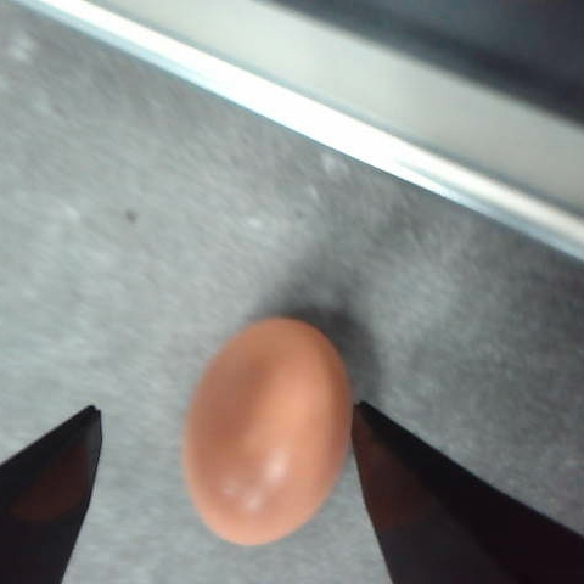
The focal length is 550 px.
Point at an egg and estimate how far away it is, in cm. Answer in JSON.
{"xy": [269, 414], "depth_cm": 13.3}
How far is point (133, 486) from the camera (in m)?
0.173
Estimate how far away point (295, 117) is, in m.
0.150
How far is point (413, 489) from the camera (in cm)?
9.0
